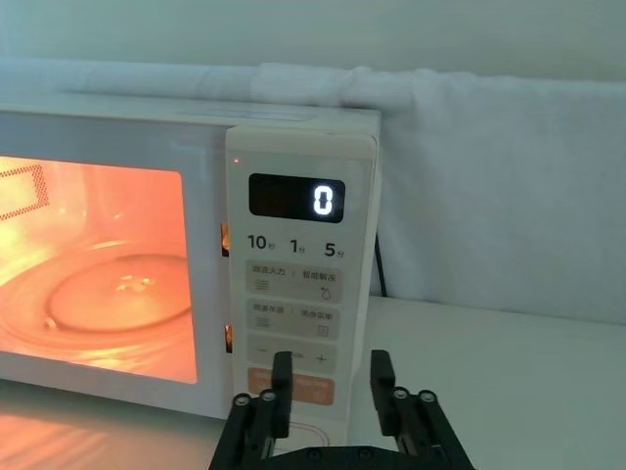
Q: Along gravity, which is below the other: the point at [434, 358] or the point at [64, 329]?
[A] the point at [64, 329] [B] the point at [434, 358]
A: [B]
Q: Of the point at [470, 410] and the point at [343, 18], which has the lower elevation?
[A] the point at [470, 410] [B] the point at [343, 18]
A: [A]
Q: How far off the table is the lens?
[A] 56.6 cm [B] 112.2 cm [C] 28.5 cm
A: [C]
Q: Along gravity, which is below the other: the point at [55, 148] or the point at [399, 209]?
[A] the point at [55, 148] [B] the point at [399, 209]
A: [B]
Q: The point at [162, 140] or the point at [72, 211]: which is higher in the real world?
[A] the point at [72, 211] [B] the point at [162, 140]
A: [B]
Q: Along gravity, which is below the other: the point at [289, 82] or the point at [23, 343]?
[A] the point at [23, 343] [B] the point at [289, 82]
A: [A]
